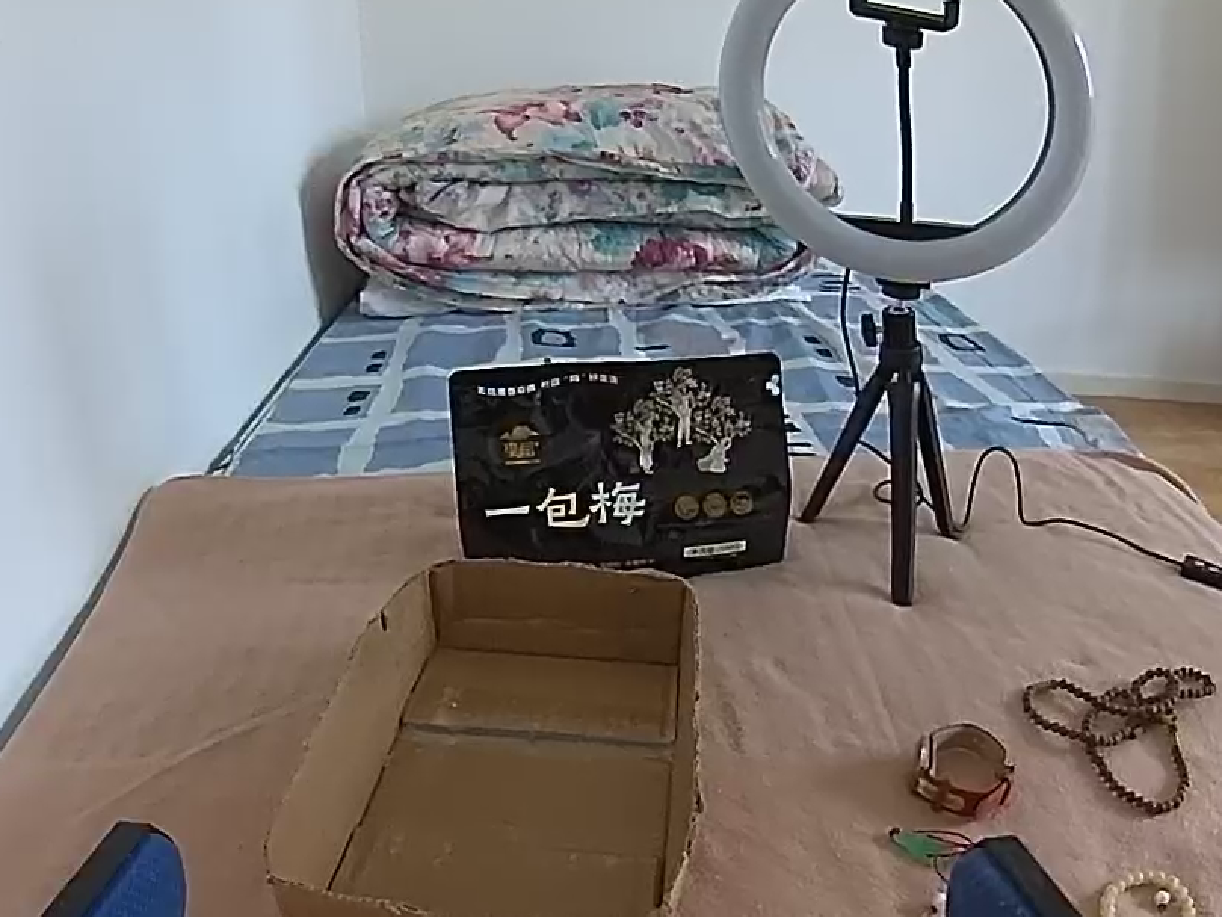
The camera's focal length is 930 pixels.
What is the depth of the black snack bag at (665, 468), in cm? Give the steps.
Physical span ≈ 23.7 cm
Opposite edges: (453, 479), (789, 462)
Span in pixels = √((789 − 453)² + (479 − 462)²) = 336 px
Distance = focal length × physical span / span in pixels = 930 × 23.7 / 336 = 65.6 cm
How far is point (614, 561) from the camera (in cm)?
65.3
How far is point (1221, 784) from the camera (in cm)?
43.6
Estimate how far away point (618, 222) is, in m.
1.30
